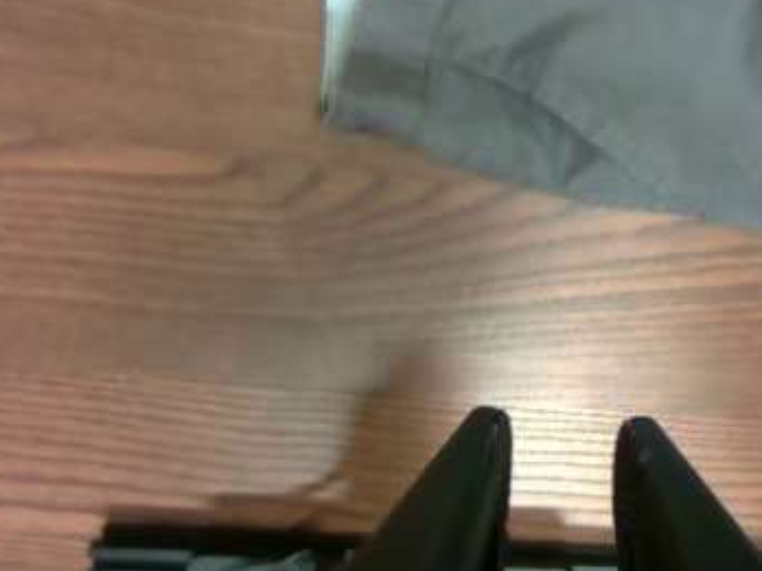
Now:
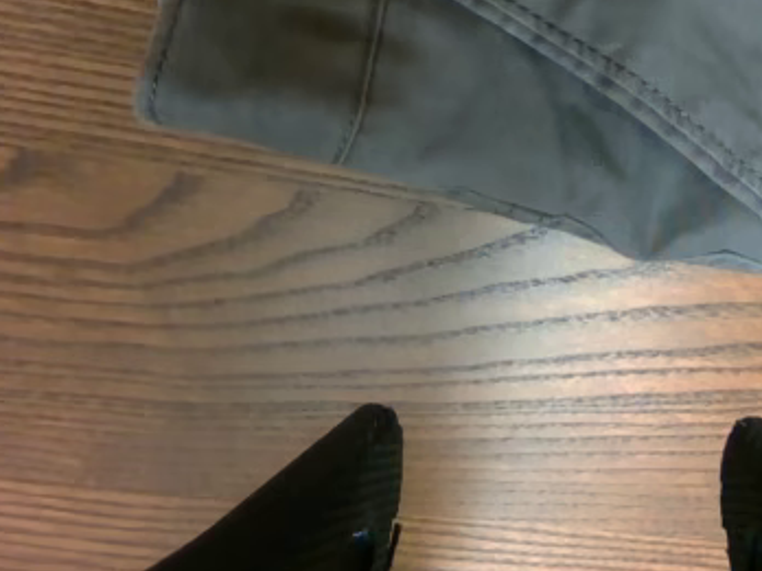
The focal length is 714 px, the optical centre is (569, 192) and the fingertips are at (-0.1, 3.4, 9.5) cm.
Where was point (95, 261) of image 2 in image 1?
[264, 222]
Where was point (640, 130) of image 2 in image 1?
[549, 118]
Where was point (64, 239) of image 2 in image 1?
[249, 210]
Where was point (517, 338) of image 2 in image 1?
[497, 261]
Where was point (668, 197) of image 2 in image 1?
[568, 158]
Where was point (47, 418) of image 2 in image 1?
[219, 332]
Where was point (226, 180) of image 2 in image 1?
[340, 172]
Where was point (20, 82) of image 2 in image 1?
[243, 120]
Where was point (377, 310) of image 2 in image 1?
[417, 247]
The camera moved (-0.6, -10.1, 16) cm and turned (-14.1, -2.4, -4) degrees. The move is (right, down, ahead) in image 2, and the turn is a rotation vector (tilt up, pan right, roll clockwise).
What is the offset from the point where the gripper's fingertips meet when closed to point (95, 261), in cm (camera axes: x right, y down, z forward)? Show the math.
Same point in image 1: (264, 222)
Lens distortion: small
Without the rotation = (264, 222) rotated by (14.1, 2.4, 4) degrees = (297, 25)
Disparity in y = 25 − 261 = -236 px
Pixels from centre = 25 − 192 = -167 px
Depth = (focal length × move down − pixels from centre × move ahead) ÷ disparity = (714 × (-10.1) − (-167) × 16) ÷ (-236) = (-7211.4 − (-2672)) ÷ (-236) = -4539.4 ÷ (-236) = 19.2 cm
Right of the camera ≈ -12.9 cm
Down from the camera ≈ 1.9 cm
From the fingertips = (right, down, depth) − fingertips = (-12.9, 1.9, 19.2) − (-0.1, 3.4, 9.5) = (-12.8, -1.5, 9.7) cm
Is that point where the fingertips would close? no
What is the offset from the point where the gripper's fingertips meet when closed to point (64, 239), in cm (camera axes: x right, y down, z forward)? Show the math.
Same point in image 1: (249, 210)
Lens distortion: small
Without the rotation = (249, 210) rotated by (14.1, 2.4, 4) degrees = (282, 11)
Disparity in y = 11 − 239 = -228 px
Pixels from centre = 11 − 192 = -181 px
Depth = (focal length × move down − pixels from centre × move ahead) ÷ disparity = (714 × (-10.1) − (-181) × 16) ÷ (-228) = (-7211.4 − (-2896)) ÷ (-228) = -4315.4 ÷ (-228) = 18.9 cm
Right of the camera = (x − centre x) × depth ÷ focal length = (64 − 569) × 18.9 ÷ 714 = -13.4 cm
Down from the camera = (y − centre y) × depth ÷ focal length = (239 − 192) × 18.9 ÷ 714 = 1.2 cm
From the fingertips = (right, down, depth) − fingertips = (-13.4, 1.2, 18.9) − (-0.1, 3.4, 9.5) = (-13.3, -2.2, 9.4) cm
Is that point where the fingertips would close? no
